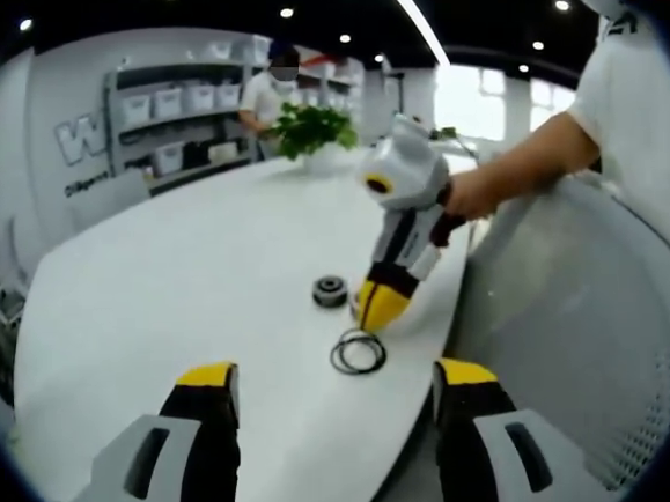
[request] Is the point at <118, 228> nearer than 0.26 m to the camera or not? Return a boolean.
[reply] false
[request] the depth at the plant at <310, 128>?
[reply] 0.83 m
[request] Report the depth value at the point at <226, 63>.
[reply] 1.72 m
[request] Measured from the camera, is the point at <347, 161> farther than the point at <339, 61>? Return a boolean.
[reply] false
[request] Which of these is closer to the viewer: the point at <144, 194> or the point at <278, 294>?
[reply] the point at <278, 294>
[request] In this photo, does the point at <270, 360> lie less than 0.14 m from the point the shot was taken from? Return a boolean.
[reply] false
